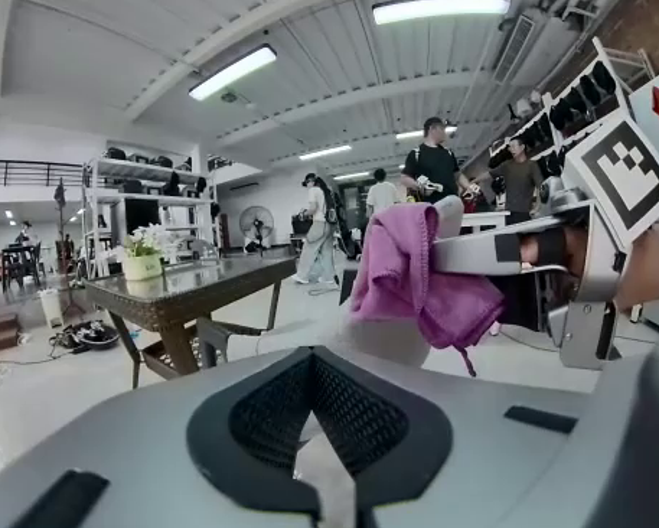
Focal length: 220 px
### What's the distance from my viewpoint to pixel column 391, row 116? (Unit: m)
3.79

### What's the distance from my viewpoint to pixel column 257, row 67? (Unit: m)
1.65

### What's the distance from my viewpoint to pixel column 173, row 328? (Unit: m)
0.43

### What's the distance from my viewpoint to pixel column 482, row 302? (Unit: m)
0.15

### What's the distance from my viewpoint to pixel column 371, row 103? (Unit: m)
3.25

### What's the distance from my viewpoint to pixel column 323, row 168? (Unit: m)
5.49

